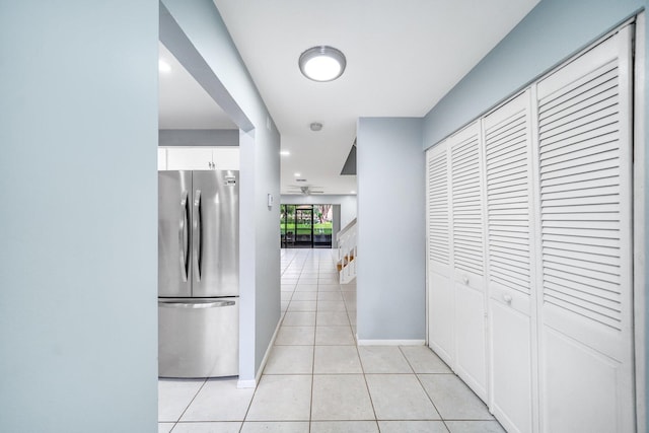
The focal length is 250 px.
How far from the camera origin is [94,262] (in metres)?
0.60

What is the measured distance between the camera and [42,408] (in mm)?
488

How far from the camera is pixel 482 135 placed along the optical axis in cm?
189

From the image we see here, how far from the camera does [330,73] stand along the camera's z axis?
1800mm

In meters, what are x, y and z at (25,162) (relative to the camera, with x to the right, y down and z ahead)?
(-0.55, -0.10, 0.46)

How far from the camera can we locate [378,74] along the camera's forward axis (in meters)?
1.97

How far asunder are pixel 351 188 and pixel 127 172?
823 centimetres

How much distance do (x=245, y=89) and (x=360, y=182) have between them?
4.84 feet

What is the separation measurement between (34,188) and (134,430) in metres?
0.72

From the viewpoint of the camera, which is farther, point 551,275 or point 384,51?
point 384,51

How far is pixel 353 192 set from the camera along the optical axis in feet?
33.0

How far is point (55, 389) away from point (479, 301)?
2266mm

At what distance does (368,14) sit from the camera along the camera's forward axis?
1388 millimetres

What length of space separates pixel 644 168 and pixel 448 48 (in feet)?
4.12

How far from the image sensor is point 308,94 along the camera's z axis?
89.4 inches

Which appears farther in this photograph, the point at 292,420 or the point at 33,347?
the point at 292,420

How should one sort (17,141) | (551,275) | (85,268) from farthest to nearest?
(551,275) → (85,268) → (17,141)

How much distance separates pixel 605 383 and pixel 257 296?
212 cm

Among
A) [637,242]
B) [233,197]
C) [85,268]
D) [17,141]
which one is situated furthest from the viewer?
[233,197]

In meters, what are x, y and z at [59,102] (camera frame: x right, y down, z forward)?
(-0.55, -0.24, 0.52)

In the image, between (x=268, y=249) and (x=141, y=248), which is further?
(x=268, y=249)

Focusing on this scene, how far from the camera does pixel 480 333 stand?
192 cm

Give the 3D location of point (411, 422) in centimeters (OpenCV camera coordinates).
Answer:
(60, 143, 174)
